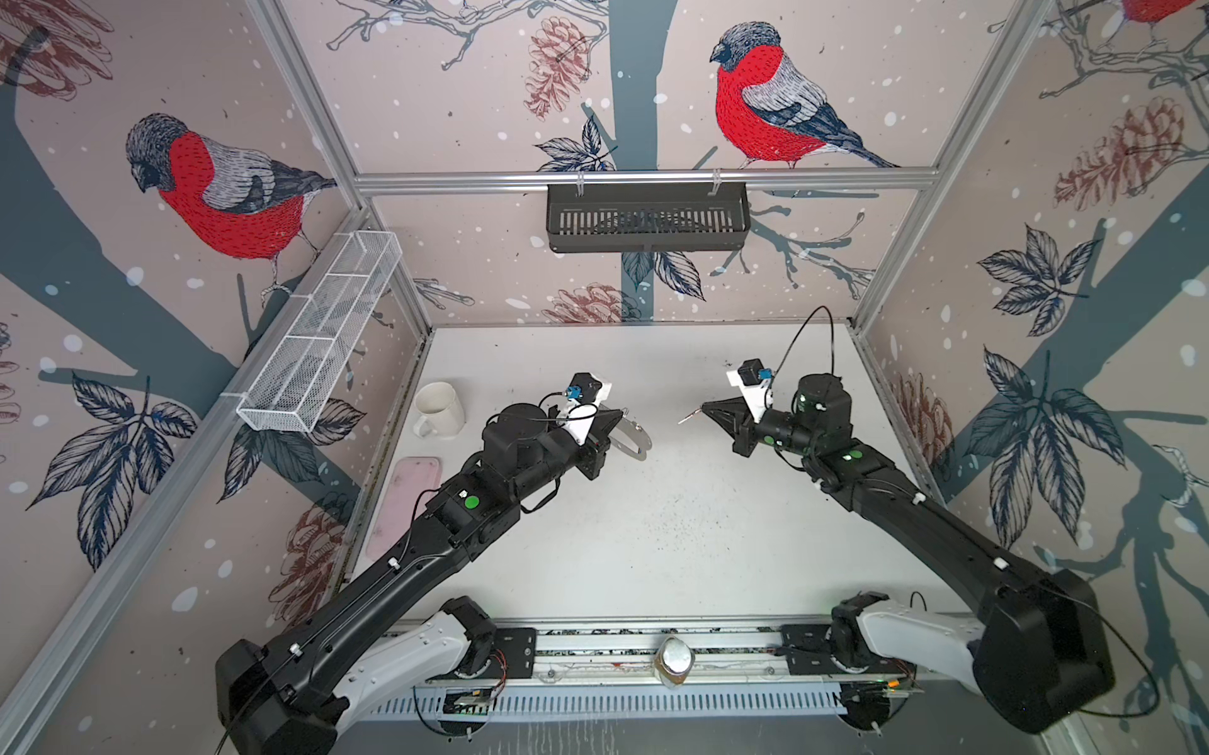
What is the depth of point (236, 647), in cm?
40.6
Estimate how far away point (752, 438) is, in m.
0.708
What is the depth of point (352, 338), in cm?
80.3
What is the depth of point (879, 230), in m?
1.070
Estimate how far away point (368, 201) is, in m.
0.992
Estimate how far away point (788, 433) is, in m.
0.675
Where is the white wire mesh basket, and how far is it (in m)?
(327, 320), 0.829 m
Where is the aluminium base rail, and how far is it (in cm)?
(567, 654), 75.9 cm
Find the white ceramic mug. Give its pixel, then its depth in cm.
(440, 410), 94.0 cm
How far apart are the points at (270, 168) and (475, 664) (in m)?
0.863
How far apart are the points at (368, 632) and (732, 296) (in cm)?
106.0
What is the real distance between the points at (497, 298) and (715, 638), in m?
0.937
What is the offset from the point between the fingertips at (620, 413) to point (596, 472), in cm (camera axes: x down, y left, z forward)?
7.3, 3.3, -7.0
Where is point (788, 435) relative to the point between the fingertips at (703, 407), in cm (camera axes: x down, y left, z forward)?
3.3, -10.9, -9.6
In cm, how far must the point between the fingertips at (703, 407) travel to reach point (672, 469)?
24.2
